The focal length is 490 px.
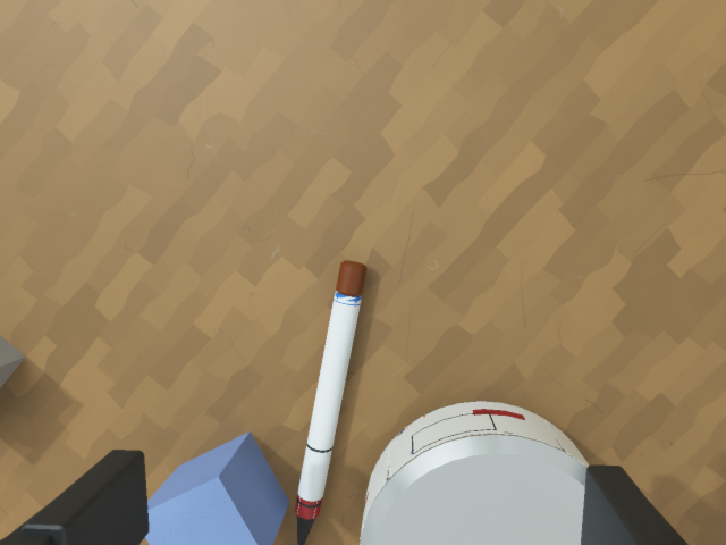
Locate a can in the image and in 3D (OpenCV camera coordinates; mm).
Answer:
(477, 480), at (34, 63, 145)

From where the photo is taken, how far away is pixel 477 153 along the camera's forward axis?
0.167 metres

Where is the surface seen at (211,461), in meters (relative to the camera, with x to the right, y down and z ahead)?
(-0.053, 0.067, 0.175)

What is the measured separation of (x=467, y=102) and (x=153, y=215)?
0.118 meters

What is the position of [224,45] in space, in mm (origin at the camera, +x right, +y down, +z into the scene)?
(-47, -78, 170)

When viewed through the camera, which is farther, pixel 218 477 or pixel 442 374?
pixel 442 374

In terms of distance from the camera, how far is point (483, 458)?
0.473 feet

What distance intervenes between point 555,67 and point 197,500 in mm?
183

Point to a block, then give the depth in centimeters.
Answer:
(219, 500), 15.7 centimeters

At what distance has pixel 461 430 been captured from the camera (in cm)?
15.3

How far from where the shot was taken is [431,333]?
0.578ft

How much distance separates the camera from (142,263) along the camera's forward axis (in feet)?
0.599

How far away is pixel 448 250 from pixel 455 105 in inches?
1.96

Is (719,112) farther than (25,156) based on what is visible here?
No

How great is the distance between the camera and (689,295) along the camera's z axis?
166 mm

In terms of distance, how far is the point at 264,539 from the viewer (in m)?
0.163

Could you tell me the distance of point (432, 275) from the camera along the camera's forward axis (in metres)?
0.174

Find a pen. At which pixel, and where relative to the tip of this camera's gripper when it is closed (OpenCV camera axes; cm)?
(329, 394), offset (-1.1, -1.2, 5.4)

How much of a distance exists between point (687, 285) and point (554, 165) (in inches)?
2.52
